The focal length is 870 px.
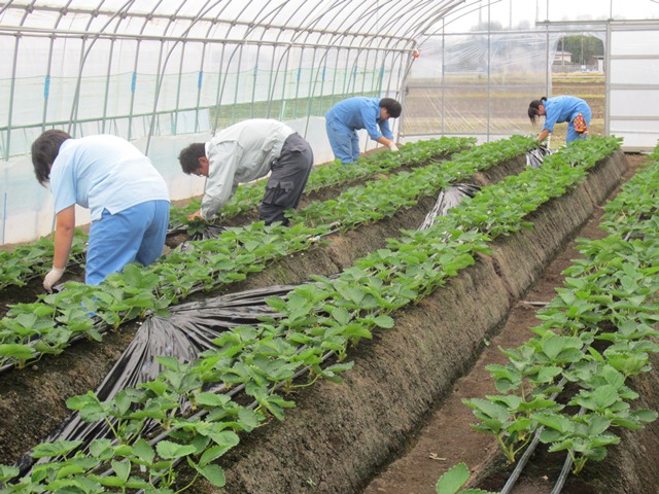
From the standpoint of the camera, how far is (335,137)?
11.3m

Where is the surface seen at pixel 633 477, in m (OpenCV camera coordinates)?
(1.14, 0.86, 3.26)

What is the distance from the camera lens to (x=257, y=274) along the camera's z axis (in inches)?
229

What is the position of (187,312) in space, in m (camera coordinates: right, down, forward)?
(-0.75, 0.35, 4.62)

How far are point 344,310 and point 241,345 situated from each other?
689 millimetres

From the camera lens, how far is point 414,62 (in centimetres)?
1903

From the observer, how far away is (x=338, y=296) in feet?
14.8

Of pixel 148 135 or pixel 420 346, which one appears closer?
pixel 420 346

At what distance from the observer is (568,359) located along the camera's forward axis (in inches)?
143

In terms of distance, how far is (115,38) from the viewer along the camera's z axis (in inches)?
406

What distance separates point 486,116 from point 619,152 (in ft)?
12.8

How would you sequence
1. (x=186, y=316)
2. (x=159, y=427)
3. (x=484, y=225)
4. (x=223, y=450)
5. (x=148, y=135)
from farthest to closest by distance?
(x=148, y=135), (x=484, y=225), (x=186, y=316), (x=159, y=427), (x=223, y=450)

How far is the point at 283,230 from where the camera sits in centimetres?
632

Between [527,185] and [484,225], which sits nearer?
[484,225]

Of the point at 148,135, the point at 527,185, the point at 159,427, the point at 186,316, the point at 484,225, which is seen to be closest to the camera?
the point at 159,427

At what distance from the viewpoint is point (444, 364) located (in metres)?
5.07

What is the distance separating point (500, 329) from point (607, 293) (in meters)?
1.31

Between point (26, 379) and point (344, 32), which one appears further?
point (344, 32)

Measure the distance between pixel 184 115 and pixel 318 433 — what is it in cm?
920

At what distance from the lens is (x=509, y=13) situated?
59.3 feet

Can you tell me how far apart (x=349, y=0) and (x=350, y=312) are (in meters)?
11.0

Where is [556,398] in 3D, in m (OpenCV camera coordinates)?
(0.98, 0.65, 3.74)

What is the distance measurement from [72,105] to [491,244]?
5.39 meters
